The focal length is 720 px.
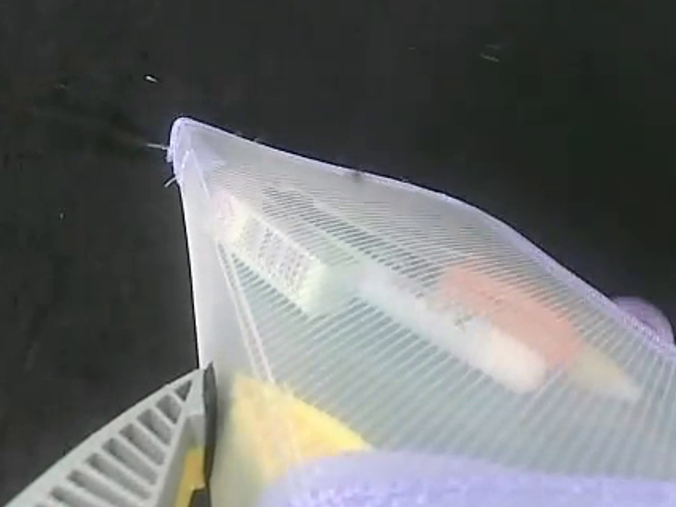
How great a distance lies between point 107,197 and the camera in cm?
26.9

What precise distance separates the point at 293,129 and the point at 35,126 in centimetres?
9.7

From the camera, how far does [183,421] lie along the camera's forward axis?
11.8 cm

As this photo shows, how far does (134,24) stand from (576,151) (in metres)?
0.18

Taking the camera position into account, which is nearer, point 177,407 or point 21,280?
point 177,407

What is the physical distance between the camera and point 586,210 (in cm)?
30.8

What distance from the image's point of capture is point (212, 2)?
0.907 ft

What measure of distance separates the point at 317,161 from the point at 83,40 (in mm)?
99

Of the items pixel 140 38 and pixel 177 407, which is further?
pixel 140 38

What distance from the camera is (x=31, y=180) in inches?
10.37

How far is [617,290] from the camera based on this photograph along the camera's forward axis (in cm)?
31.1

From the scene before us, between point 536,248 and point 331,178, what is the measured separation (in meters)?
0.09

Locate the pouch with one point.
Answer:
(473,406)

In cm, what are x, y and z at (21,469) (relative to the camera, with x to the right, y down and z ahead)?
(-11.8, 8.1, 26.3)

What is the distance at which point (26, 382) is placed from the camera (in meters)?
0.26

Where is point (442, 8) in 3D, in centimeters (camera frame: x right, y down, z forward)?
(4.2, -9.8, 29.5)

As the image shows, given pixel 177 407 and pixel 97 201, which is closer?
pixel 177 407

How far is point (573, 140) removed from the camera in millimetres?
307
